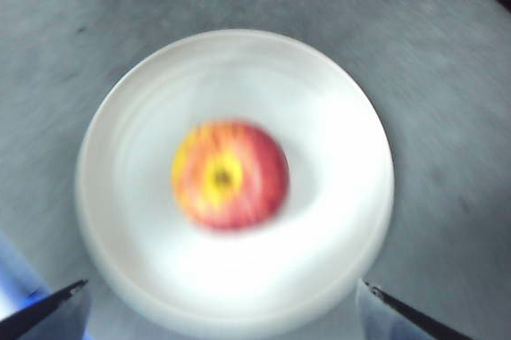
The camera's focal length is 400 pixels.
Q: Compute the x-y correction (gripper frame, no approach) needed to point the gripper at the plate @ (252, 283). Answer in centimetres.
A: The alignment correction needed for the plate @ (252, 283) in the gripper's frame is 1.4 cm right and 6.9 cm down.
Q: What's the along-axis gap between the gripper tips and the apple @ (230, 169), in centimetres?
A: The forward distance from the fingertips along the tool axis to the apple @ (230, 169) is 9.8 cm.
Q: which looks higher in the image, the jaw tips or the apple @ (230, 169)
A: In the image, the apple @ (230, 169) appears higher than the jaw tips.
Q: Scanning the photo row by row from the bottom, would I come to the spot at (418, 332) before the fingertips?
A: Yes.
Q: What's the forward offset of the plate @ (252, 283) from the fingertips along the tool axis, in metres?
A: Only counting the approach direction, the plate @ (252, 283) is forward of the fingertip plane by 0.119 m.
